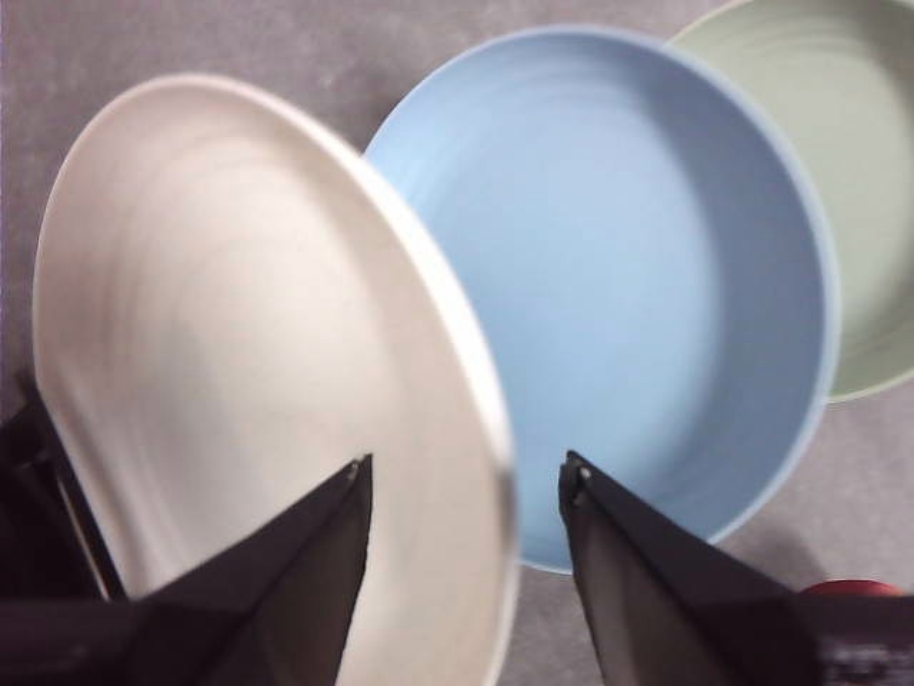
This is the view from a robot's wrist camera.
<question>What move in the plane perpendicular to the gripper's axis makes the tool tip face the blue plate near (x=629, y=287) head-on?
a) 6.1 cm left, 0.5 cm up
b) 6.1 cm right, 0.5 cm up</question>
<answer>b</answer>
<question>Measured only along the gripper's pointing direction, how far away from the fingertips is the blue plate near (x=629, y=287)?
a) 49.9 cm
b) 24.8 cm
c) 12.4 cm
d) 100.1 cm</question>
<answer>c</answer>
